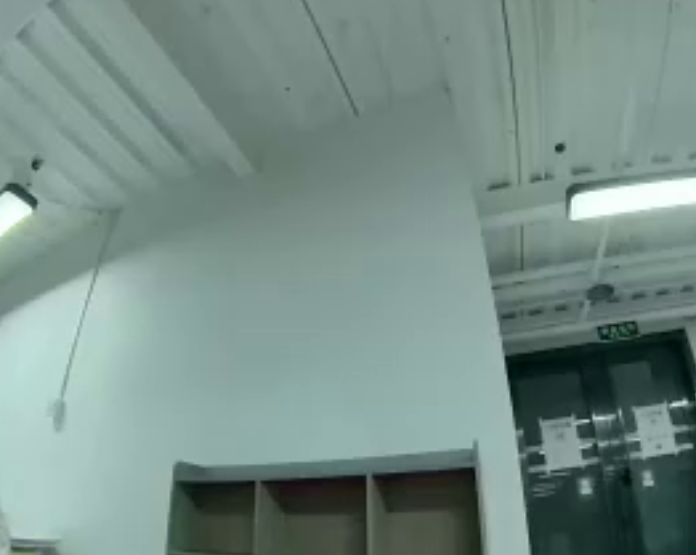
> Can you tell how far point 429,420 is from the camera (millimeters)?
The depth is 971 mm.
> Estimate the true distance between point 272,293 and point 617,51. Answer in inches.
Best guess: 70.1 in.
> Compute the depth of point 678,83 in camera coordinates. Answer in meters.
The camera is 1.564 m from point 678,83.
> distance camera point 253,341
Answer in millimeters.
1330 mm or so.
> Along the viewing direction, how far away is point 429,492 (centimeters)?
The camera is 86.1 cm from point 429,492.
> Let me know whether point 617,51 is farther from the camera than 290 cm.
no
